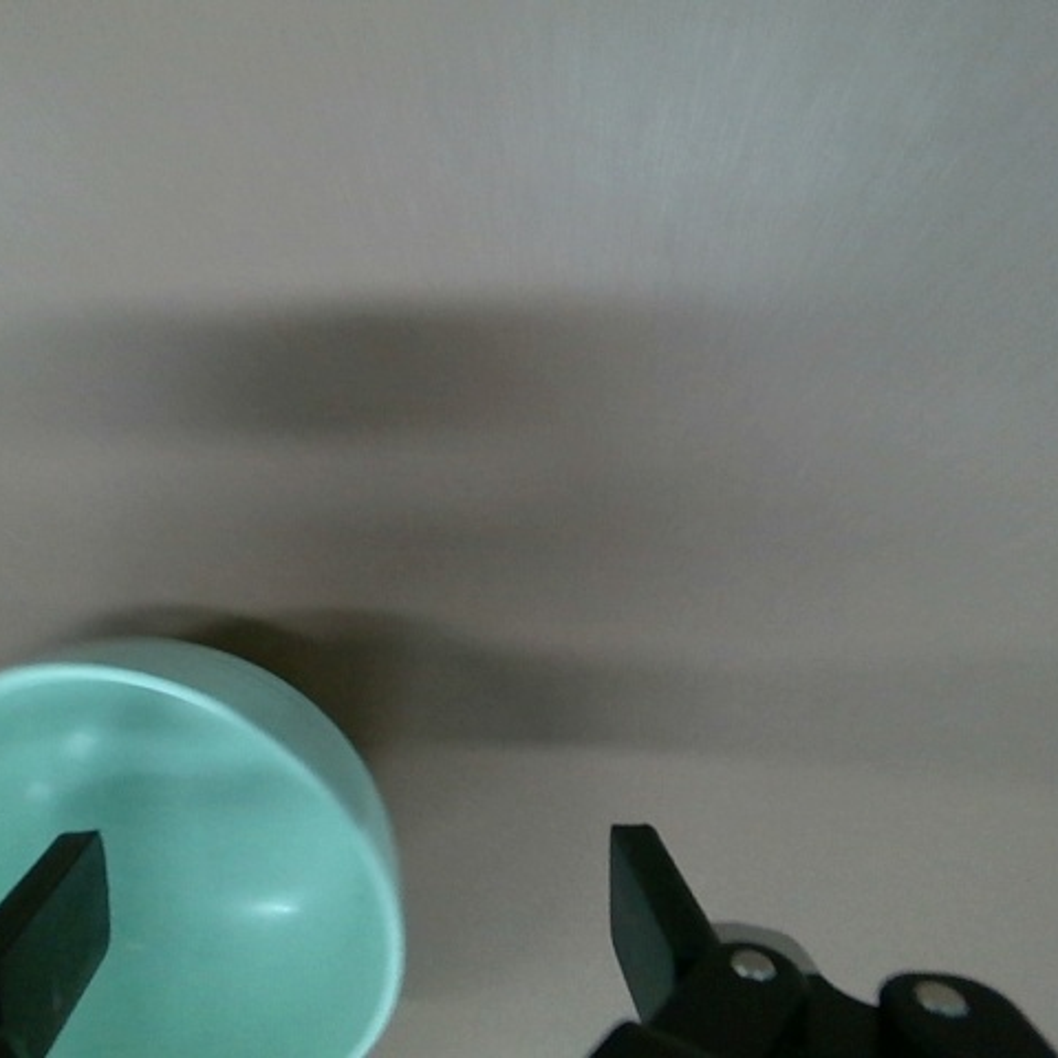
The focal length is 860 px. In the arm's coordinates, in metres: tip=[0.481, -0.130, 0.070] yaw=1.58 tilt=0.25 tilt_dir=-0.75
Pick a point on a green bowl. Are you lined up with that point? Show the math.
Green bowl: pixel (236, 810)
Going straight down, the gripper lands at: (423, 662)
Offset right in the picture ≈ -0.051 m
Offset up in the picture ≈ -0.042 m
Picture right, in the arm's axes = (cos(yaw), sin(yaw)) = (cos(1.58), sin(1.58)) = (-0.009, 1.000)
Picture up, in the arm's axes = (-sin(yaw), cos(yaw)) = (-1.000, -0.009)
Move = offset right × picture right + offset up × picture up = -0.051 × (-0.009, 1.000) + (-0.042) × (-1.000, -0.009) = (0.042, -0.051) m
Goal = tip + move = (0.481, -0.130) + (0.042, -0.051) = (0.523, -0.181) m
Length of the move = √(0.042² + (-0.051)²) = 0.066 m
Lined up (within 0.02 m)? 0.066 ≥ 0.02, so no
